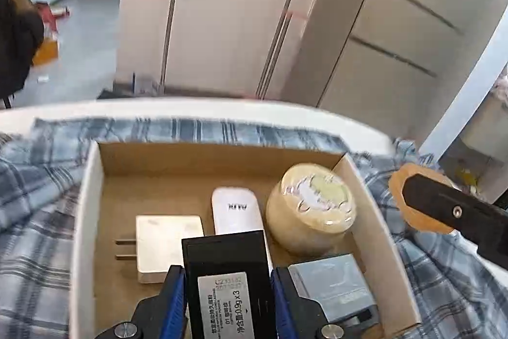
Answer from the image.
If I put my fingers on the left side of the white plug adapter, from the camera's view, are they between the white plug adapter and the round cream jar? Answer: no
If I tell a helper to swap the round cream jar with the white plug adapter, in which direction would they carry the white plug adapter across the image, right or left? Answer: right
If the camera pans right, does the shallow cardboard box near x=86, y=219 leave the frame later or earlier than whatever is at the centre right now? Answer: earlier
Moving sideways at a steady speed, the grey flat box near x=334, y=282 would exit the picture slowest by heading which way, right or left? Answer: left
